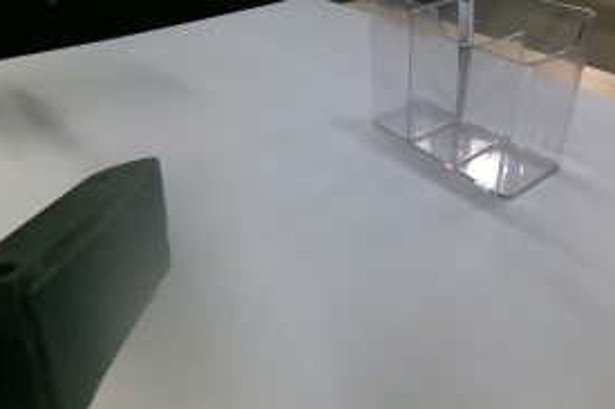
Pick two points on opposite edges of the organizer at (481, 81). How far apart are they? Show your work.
Actual size: about 13.3 cm
Edges: (371, 57), (573, 107)
Apparent size = sqrt((573 - 371)^2 + (107 - 57)^2) = 208 px
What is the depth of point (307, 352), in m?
0.202
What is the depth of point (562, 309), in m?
0.215
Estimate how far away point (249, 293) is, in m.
0.230
